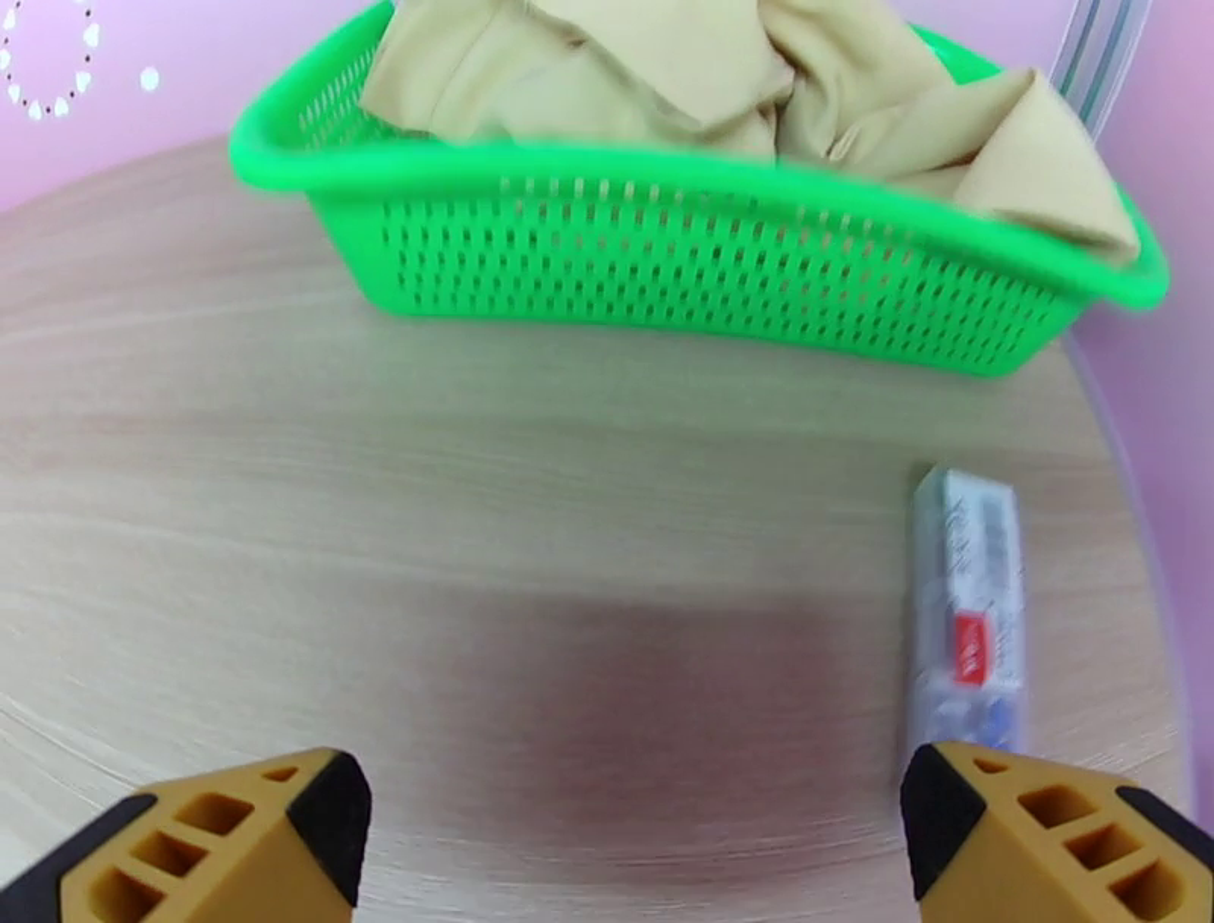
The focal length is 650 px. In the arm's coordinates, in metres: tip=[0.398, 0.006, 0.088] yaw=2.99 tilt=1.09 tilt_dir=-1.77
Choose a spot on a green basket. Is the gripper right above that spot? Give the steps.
Green basket: pixel (521, 233)
Spot straight below the gripper: (616, 828)
Error right in the picture ≈ -0.035 m
Error up in the picture ≈ 0.160 m
Picture right, in the arm's axes = (cos(yaw), sin(yaw)) = (cos(2.99), sin(2.99)) = (-0.989, 0.151)
Picture up, in the arm's axes = (-sin(yaw), cos(yaw)) = (-0.151, -0.989)
Move = error right · picture right + error up · picture up = -0.035 · (-0.989, 0.151) + 0.160 · (-0.151, -0.989) = (0.010, -0.164) m
New position = tip + move = (0.398, 0.006) + (0.010, -0.164) = (0.408, -0.158) m
Length of the move = √(0.010² + (-0.164)²) = 0.164 m
Lined up (within 0.02 m)? 0.164 ≥ 0.02, so no
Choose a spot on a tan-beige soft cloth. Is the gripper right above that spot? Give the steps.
Tan-beige soft cloth: pixel (811, 81)
Spot straight below the gripper: (616, 828)
Error right in the picture ≈ 0.078 m
Error up in the picture ≈ 0.265 m
Picture right, in the arm's axes = (cos(yaw), sin(yaw)) = (cos(2.99), sin(2.99)) = (-0.989, 0.151)
Picture up, in the arm's axes = (-sin(yaw), cos(yaw)) = (-0.151, -0.989)
Move = error right · picture right + error up · picture up = 0.078 · (-0.989, 0.151) + 0.265 · (-0.151, -0.989) = (-0.117, -0.250) m
New position = tip + move = (0.398, 0.006) + (-0.117, -0.250) = (0.281, -0.244) m
Length of the move = √((-0.117)² + (-0.250)²) = 0.276 m
Lined up (within 0.02 m)? 0.276 ≥ 0.02, so no
